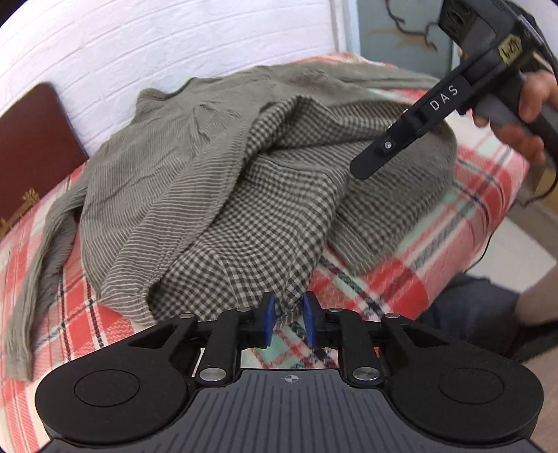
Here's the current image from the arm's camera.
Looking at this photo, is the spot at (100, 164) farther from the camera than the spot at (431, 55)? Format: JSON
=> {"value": false}
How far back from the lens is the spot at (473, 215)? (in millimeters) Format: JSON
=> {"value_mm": 196}
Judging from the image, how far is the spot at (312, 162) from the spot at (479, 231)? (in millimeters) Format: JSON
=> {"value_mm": 187}
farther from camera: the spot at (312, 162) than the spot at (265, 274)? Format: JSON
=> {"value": true}
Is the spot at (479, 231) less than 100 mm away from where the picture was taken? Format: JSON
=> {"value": false}
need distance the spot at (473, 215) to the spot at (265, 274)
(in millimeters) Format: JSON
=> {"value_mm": 193}
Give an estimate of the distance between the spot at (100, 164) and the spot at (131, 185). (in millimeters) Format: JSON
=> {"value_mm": 105}
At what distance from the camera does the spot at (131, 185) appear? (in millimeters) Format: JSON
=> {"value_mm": 315}
